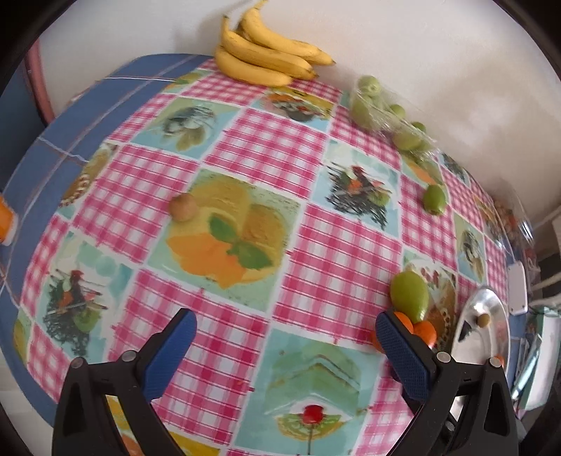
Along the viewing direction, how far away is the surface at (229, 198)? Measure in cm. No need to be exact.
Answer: Approx. 20 centimetres
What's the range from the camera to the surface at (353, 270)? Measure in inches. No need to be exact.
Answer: Approx. 8 inches
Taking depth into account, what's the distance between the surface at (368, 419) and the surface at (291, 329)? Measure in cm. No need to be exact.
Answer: Approx. 13 centimetres
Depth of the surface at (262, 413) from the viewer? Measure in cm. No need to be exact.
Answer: Approx. 14 centimetres
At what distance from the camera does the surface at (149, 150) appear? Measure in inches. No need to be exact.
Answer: Approx. 8 inches
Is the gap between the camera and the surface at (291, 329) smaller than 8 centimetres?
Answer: No
